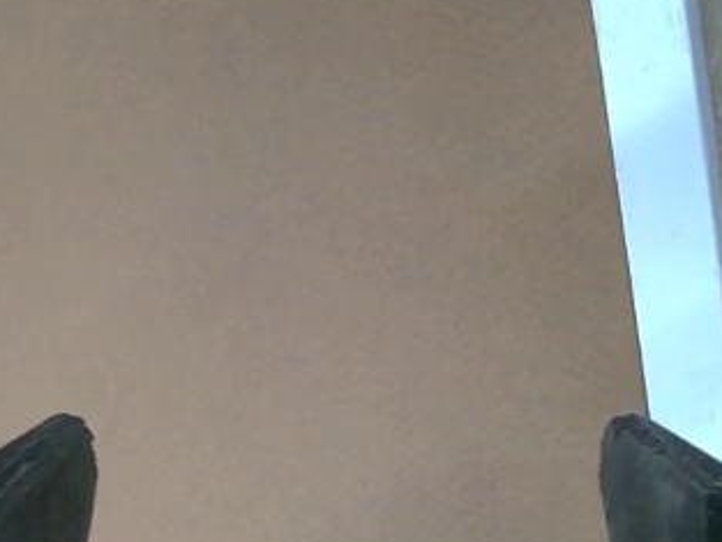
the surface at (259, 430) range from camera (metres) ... 0.256
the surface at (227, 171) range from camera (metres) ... 0.259
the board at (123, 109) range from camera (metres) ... 0.270
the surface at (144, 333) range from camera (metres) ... 0.270
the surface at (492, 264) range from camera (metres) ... 0.226
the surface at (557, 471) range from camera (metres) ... 0.224
